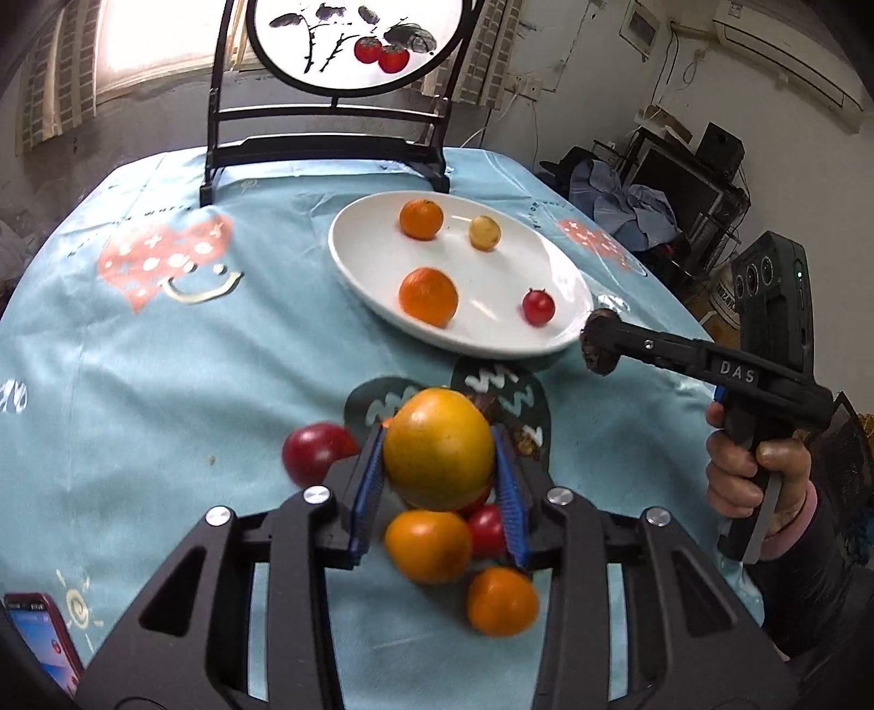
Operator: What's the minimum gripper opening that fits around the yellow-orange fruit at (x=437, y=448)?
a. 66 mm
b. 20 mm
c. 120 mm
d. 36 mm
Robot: d.
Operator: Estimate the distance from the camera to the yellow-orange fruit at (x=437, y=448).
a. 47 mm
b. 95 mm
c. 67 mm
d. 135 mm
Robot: b.
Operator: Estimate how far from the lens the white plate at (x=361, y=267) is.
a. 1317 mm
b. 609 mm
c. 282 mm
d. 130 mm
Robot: c.
